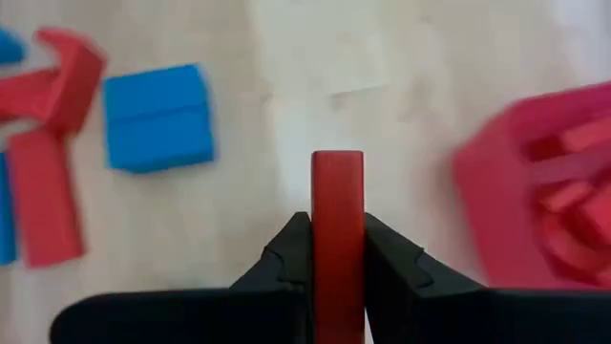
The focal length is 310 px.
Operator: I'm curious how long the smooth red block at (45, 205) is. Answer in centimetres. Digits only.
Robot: 9.0
